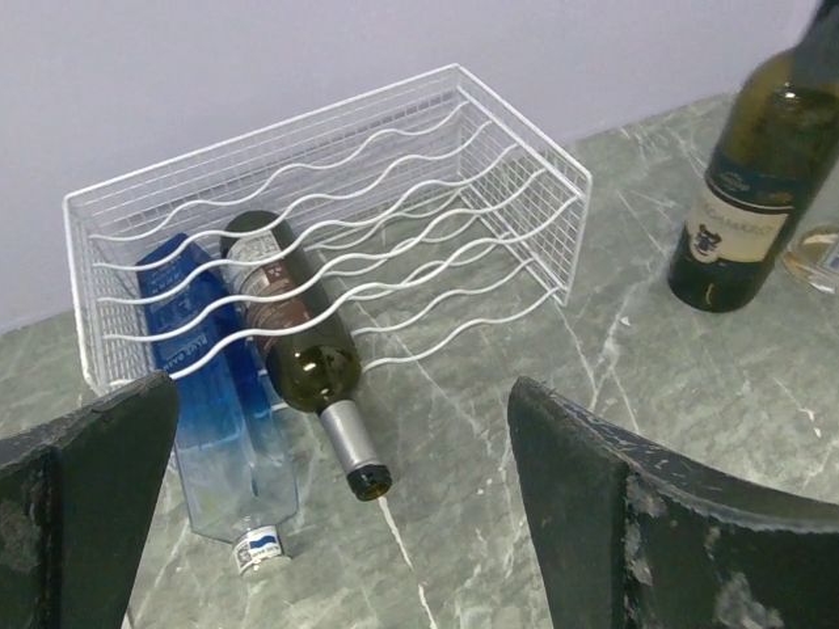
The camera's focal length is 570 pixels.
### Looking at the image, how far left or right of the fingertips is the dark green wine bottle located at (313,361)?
3.4 centimetres to the left to line up with the dark green wine bottle located at (313,361).

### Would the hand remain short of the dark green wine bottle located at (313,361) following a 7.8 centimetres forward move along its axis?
yes

